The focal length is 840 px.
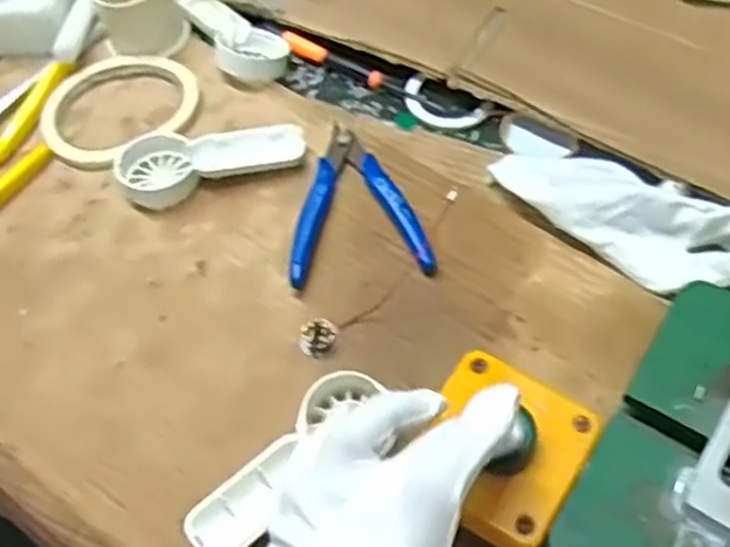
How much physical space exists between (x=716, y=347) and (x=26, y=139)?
1.425ft

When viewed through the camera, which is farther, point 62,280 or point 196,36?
point 196,36

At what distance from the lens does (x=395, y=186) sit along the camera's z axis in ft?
1.644

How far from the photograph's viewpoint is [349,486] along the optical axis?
31.7 centimetres

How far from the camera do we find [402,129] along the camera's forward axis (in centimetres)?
53.9

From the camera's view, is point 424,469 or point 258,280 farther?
point 258,280

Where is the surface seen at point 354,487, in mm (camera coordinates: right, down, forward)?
(-4, 79, 316)

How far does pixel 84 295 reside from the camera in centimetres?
48.7

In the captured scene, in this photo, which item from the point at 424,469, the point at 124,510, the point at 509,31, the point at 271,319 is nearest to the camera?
the point at 424,469

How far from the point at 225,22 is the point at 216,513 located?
341mm

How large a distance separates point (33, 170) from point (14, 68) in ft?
0.312

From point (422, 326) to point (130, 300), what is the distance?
16.7 centimetres

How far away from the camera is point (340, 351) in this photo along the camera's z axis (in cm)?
45.5

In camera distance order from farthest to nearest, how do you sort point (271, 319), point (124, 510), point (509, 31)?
point (509, 31) → point (271, 319) → point (124, 510)

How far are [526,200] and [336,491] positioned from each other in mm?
228

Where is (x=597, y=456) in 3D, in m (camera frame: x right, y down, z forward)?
(0.098, 0.077, 0.355)

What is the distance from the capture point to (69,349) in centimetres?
46.7

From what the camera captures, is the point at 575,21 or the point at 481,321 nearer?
the point at 481,321

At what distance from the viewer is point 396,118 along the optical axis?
54.3 centimetres

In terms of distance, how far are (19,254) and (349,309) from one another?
201 millimetres

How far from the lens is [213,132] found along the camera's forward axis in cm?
53.1

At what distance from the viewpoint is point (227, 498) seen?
1.331 ft

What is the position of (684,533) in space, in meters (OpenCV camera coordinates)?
(0.127, 0.103, 0.334)
